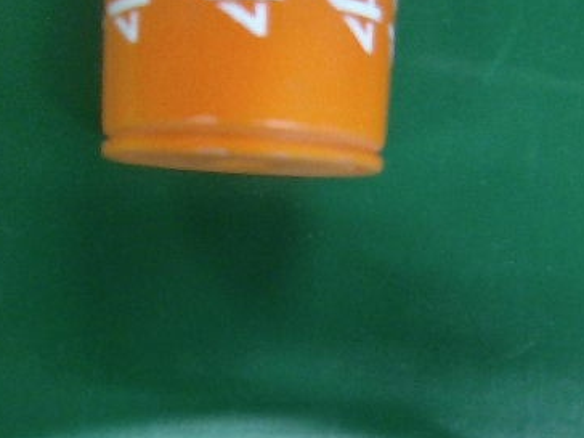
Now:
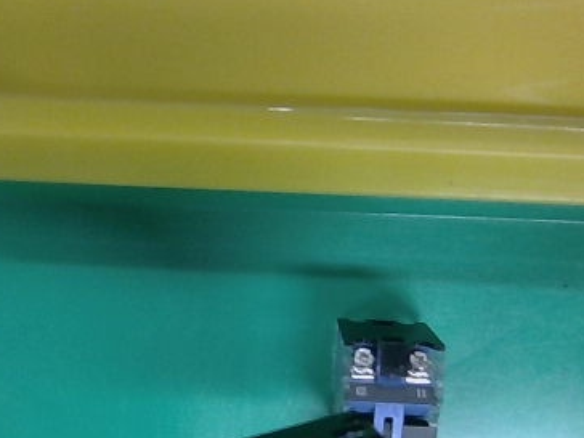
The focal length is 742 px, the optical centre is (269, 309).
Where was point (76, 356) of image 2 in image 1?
out of view
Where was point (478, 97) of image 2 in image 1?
out of view
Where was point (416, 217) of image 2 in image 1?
out of view
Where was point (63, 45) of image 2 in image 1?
out of view
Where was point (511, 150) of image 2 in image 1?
out of view
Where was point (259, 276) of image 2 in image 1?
out of view
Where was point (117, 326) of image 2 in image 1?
out of view
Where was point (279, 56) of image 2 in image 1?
out of view
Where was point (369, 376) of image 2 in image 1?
out of view
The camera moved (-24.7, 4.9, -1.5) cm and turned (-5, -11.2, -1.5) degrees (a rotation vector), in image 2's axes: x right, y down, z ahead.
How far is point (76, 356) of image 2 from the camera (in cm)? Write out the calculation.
Match in image 1: out of view, so can't triangulate
Depth by eye ≈ 24.9 cm
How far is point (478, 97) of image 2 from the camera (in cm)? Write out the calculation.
Match in image 1: out of view, so can't triangulate
Depth by eye ≈ 22.9 cm
